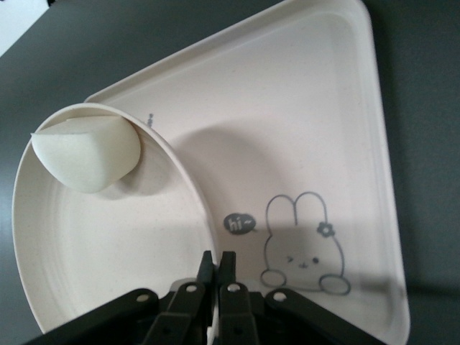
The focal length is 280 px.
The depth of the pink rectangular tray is 6.8in.
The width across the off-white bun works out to 2.2in.
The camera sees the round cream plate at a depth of 8.0in.
